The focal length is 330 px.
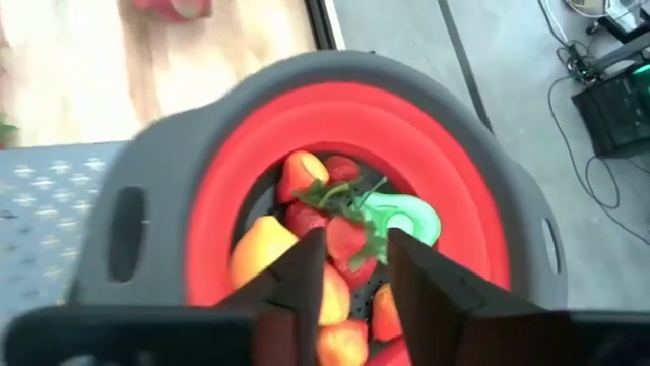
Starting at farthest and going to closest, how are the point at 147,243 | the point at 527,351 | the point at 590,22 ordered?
the point at 590,22 → the point at 147,243 → the point at 527,351

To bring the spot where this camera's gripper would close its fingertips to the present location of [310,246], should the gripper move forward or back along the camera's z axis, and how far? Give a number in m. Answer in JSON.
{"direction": "back", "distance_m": 0.022}

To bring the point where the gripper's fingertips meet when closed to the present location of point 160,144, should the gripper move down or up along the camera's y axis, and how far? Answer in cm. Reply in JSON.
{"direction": "up", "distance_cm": 3.4}

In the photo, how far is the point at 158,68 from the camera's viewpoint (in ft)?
1.164

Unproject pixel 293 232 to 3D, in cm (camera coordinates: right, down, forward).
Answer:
(-1.9, 2.8, 19.4)

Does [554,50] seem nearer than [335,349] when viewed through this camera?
No

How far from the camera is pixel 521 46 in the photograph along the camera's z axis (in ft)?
7.018

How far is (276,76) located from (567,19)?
10.430 feet

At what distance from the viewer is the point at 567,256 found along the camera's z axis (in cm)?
176.9

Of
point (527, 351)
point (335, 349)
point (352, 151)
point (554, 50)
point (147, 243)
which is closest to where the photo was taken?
point (527, 351)

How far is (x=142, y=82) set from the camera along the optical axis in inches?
13.55

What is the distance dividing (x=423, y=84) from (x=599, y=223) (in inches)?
94.46

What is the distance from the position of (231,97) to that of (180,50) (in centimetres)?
28.1

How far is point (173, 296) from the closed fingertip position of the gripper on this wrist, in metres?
0.068

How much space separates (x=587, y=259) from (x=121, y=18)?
231.8 cm

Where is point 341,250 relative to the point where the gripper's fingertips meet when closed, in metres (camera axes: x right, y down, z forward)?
(-0.001, 0.019, 0.077)

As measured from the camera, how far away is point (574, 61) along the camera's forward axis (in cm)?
234.1

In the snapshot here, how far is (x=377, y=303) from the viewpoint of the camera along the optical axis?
0.206 metres

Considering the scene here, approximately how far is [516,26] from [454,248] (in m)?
2.533

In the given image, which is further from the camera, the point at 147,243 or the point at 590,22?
the point at 590,22

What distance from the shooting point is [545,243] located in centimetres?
19.6

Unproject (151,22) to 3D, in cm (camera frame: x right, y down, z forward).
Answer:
(-19.4, -17.9, 36.5)

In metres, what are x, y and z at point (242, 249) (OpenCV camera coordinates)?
(-0.044, 0.035, 0.174)

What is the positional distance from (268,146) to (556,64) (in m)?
2.736

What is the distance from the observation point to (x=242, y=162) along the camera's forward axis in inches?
6.75

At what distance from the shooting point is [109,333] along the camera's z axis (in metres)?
0.034

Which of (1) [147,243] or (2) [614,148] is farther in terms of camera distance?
(2) [614,148]
